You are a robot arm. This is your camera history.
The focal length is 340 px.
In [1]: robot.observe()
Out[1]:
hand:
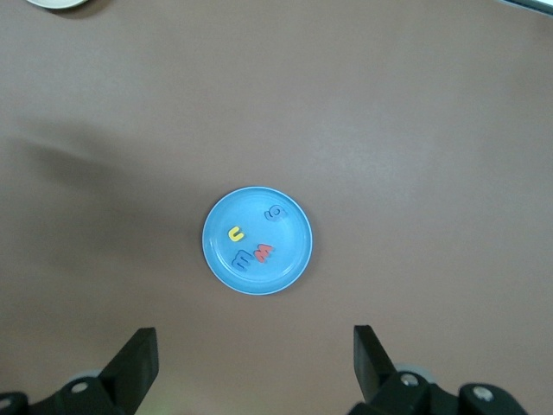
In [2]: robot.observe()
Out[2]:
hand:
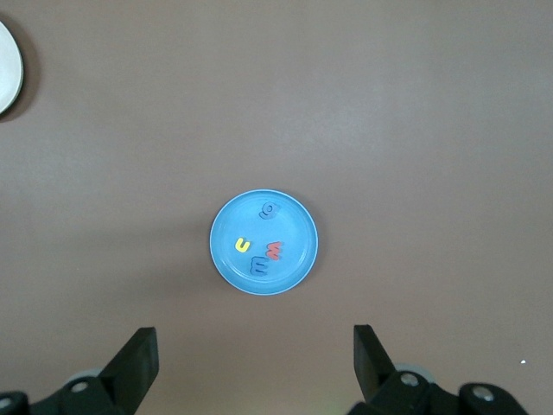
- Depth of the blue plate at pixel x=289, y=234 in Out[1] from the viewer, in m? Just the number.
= 0.614
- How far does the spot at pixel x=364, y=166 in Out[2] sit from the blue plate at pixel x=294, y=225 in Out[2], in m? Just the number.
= 0.170
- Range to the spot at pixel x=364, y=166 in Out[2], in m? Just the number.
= 0.617
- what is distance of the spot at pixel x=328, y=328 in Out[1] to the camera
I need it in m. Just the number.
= 0.635
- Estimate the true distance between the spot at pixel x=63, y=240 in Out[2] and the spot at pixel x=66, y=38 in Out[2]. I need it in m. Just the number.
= 0.371
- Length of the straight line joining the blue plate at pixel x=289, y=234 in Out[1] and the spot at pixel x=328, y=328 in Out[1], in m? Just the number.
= 0.197
